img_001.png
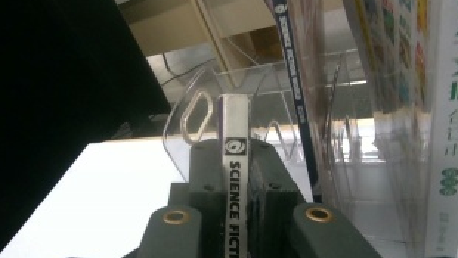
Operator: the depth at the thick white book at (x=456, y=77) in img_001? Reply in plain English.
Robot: About 5.1 inches.
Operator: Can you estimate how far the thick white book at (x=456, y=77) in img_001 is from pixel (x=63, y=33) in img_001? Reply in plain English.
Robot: Best guess: 65.3 inches.
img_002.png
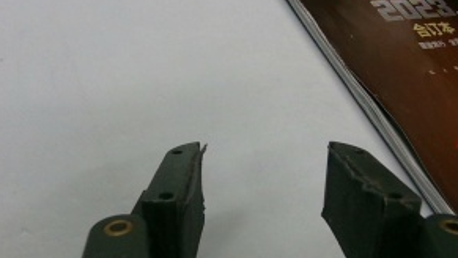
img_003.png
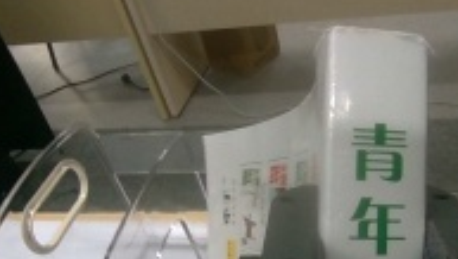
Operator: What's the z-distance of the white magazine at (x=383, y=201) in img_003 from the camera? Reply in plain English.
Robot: The white magazine at (x=383, y=201) in img_003 sits about 3.4 inches away.
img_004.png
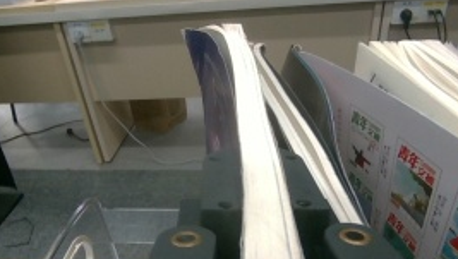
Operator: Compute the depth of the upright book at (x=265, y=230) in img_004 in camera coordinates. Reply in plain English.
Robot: Its depth is about 2.8 inches.
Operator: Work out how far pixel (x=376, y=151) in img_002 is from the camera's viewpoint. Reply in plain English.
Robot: It's 6.9 inches away.
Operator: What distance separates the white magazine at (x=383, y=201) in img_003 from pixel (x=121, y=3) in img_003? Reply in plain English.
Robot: roughly 67.6 inches
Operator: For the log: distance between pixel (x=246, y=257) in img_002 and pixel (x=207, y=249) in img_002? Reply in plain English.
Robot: Looks like 0.6 inches.
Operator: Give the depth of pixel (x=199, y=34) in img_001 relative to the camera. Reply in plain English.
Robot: Roughly 70.5 inches from the viewpoint.
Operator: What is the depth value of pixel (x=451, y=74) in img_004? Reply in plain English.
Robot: Somewhere near 6.5 inches.
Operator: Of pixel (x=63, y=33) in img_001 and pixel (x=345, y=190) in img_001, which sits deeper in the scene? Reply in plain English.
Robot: Pixel (x=63, y=33) in img_001 sits farther back.
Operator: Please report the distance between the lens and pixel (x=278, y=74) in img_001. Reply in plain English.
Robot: It's 15.5 inches away.
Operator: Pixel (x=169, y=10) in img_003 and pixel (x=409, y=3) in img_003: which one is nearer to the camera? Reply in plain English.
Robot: That's pixel (x=409, y=3) in img_003.
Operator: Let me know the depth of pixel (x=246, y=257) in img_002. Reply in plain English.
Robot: It's 5.1 inches away.
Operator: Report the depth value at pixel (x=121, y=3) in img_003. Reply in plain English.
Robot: 67.8 inches.
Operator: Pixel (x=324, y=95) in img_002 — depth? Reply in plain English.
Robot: Pixel (x=324, y=95) in img_002 sits about 7.5 inches away.
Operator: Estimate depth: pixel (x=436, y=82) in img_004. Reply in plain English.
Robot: Its depth is about 6.3 inches.
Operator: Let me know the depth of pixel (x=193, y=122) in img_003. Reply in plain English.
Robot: I'd estimate 74.6 inches.
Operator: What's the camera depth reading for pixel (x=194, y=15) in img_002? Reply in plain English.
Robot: Estimated at 8.1 inches.
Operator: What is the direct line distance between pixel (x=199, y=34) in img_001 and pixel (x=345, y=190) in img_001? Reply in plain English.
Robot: They're about 62.0 inches apart.
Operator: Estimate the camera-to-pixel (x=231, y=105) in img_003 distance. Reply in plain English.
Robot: Pixel (x=231, y=105) in img_003 sits about 76.0 inches away.
